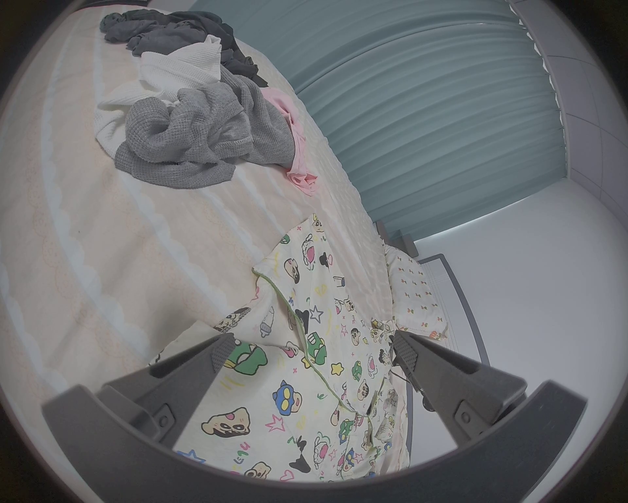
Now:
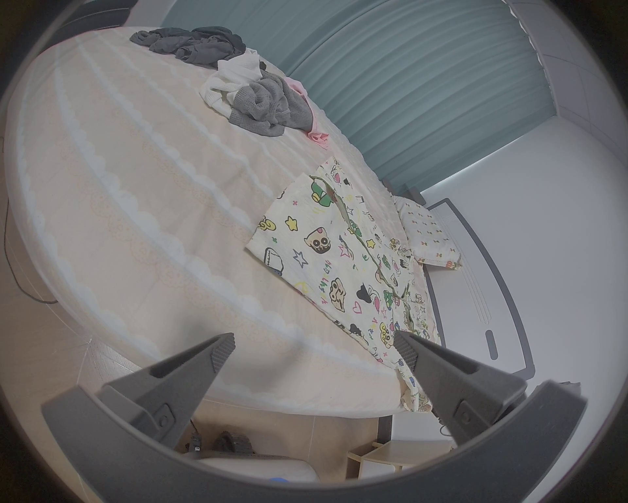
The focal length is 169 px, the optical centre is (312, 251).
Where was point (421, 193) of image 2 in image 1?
[415, 242]
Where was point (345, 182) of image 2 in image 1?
[322, 260]
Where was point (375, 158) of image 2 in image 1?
[374, 198]
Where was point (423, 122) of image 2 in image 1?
[432, 169]
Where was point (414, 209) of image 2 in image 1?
[405, 264]
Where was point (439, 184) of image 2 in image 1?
[435, 236]
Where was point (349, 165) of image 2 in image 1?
[339, 217]
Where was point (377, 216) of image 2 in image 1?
[361, 291]
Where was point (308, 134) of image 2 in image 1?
[287, 173]
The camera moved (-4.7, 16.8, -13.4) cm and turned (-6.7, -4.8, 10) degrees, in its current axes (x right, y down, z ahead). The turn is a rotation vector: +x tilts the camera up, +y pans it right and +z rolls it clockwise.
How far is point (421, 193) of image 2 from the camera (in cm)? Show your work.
Same point in image 1: (415, 242)
Lens distortion: too large to triangulate
Depth by eye: about 156.1 cm
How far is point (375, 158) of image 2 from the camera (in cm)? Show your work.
Same point in image 1: (374, 198)
Lens distortion: too large to triangulate
Depth by eye: about 145.9 cm
